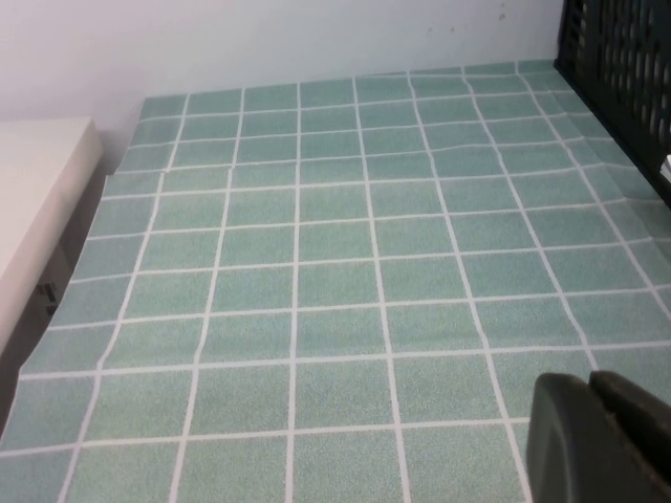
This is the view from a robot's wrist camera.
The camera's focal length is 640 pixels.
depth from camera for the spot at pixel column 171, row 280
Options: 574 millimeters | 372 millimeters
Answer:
372 millimeters
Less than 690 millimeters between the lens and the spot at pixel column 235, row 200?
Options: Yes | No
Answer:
Yes
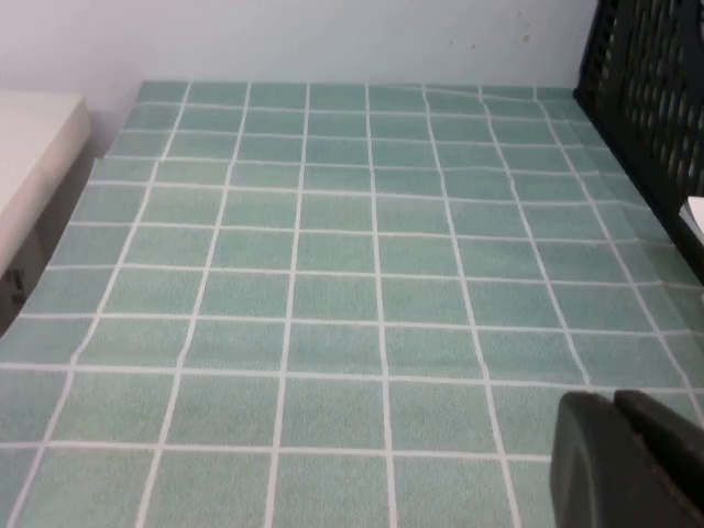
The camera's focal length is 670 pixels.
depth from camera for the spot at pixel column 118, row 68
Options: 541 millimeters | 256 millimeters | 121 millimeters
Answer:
541 millimeters
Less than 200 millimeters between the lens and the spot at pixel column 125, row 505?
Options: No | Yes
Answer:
No
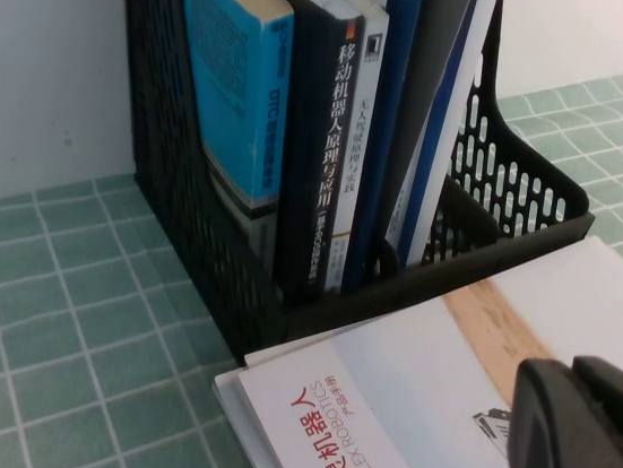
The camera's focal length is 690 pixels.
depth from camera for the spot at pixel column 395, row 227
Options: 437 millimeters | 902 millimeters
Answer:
437 millimeters
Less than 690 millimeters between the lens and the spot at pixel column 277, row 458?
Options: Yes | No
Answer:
Yes
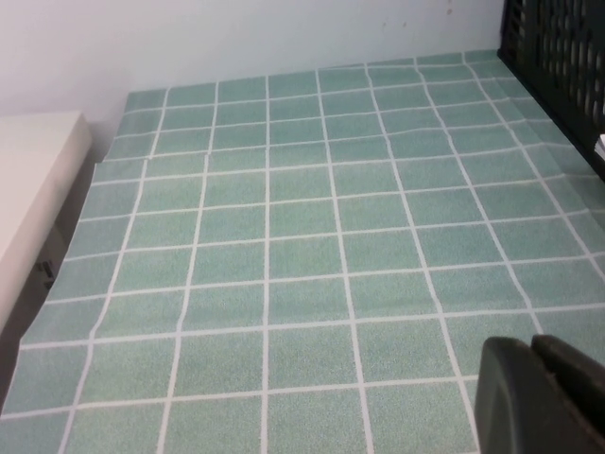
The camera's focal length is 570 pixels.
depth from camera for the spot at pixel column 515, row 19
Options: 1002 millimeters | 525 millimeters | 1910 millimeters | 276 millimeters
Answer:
525 millimeters
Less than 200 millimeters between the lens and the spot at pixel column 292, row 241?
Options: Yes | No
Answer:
No
